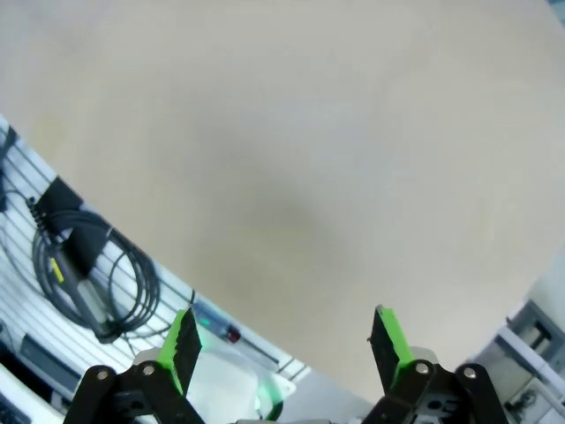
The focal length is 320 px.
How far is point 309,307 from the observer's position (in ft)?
1.101

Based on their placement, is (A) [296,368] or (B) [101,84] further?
(A) [296,368]

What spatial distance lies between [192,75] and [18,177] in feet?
1.250

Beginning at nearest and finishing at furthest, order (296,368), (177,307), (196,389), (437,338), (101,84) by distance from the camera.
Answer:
(101,84) < (437,338) < (196,389) < (177,307) < (296,368)

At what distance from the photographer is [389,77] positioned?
0.275 meters

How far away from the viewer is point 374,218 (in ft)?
1.028

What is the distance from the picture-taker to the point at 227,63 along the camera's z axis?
26.1cm

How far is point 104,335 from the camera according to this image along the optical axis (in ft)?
1.403

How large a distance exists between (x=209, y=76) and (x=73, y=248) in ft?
1.151

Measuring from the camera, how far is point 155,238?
0.299m

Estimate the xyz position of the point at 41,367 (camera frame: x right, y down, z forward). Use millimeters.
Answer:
(-509, 303, 484)

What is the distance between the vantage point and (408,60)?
0.889 ft

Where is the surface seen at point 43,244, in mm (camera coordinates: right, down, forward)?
(-381, 33, 407)

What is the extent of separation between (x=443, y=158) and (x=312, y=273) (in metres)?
0.183

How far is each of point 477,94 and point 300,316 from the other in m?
0.313

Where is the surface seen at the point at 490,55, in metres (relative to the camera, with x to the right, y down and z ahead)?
(0.233, -0.190, 0.272)

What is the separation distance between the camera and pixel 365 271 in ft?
1.080

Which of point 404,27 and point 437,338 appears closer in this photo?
point 404,27

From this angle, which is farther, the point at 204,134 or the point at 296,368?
the point at 296,368

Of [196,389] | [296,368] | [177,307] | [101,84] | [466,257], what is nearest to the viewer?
[101,84]

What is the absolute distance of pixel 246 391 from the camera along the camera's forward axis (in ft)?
1.579

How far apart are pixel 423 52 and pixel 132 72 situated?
0.284 metres

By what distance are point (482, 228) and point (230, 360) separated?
0.432m
